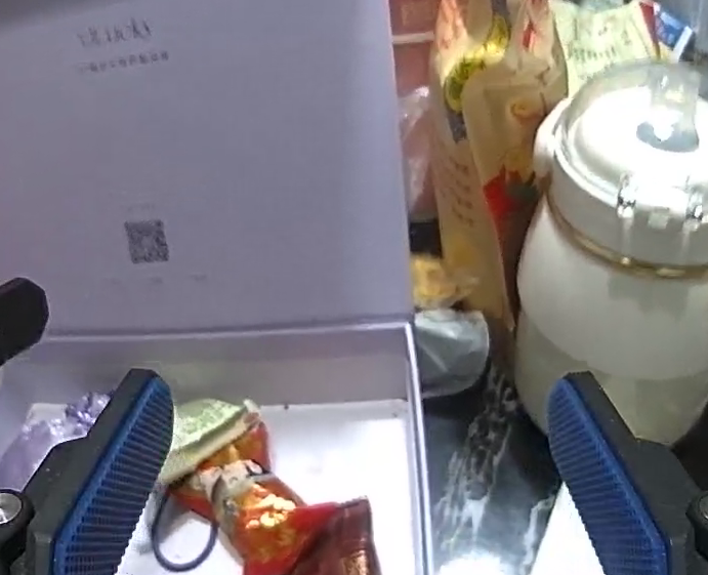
Would you say pixel (228, 148) or pixel (76, 351) is farther from the camera? Reply in plain English. From the camera's viewpoint, the farther of pixel (228, 148) and pixel (76, 351) is pixel (76, 351).
Is it the case that pixel (691, 404) lies farther from the camera than pixel (643, 94)? Yep.
If I'm looking through this camera, how far away is pixel (134, 110) in mm? Reply in plain English. Pixel (134, 110) has a depth from the camera of 241 mm.
quick q: pixel (175, 478) under 100 mm from the cam? Nope.
Camera distance of pixel (46, 436) in mm? Reply in plain English. From the lens, pixel (46, 436) is about 267 mm away.
